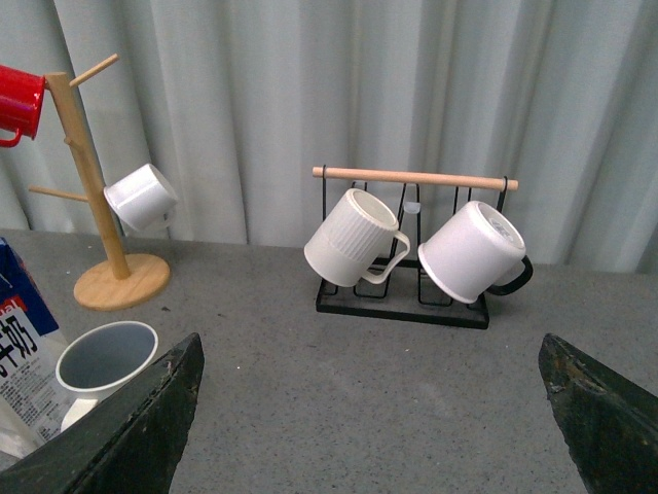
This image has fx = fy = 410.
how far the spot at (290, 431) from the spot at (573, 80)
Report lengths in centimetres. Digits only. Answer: 55.9
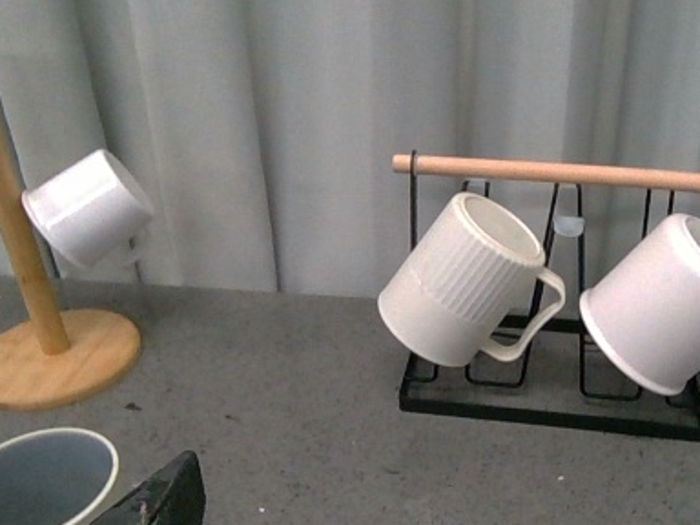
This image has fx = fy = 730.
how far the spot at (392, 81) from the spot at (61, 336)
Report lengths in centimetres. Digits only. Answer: 34.2
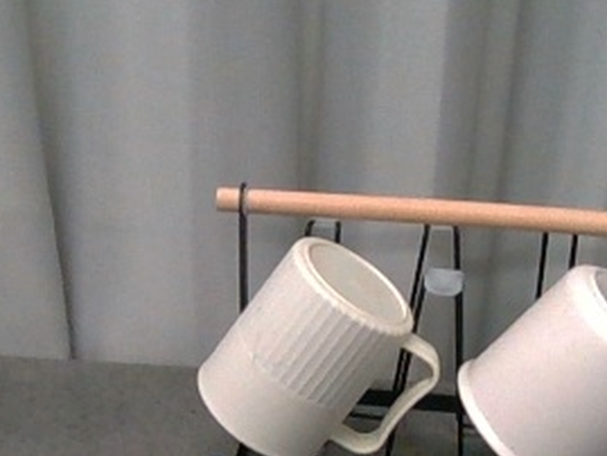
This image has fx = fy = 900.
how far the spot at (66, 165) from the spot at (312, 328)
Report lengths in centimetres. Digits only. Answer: 26.5
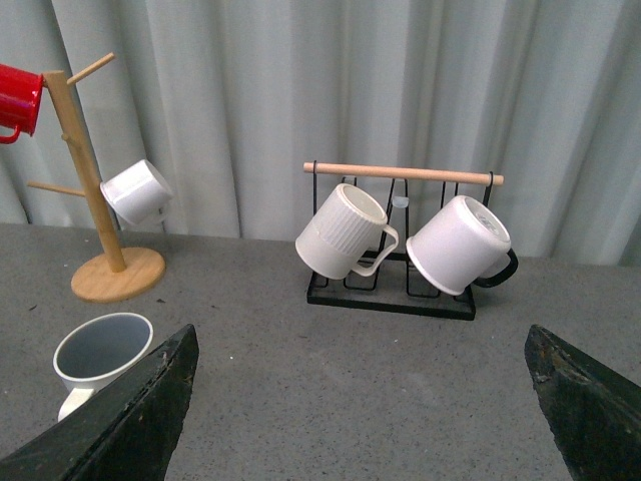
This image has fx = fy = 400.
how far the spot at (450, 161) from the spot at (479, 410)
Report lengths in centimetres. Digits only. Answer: 37.2
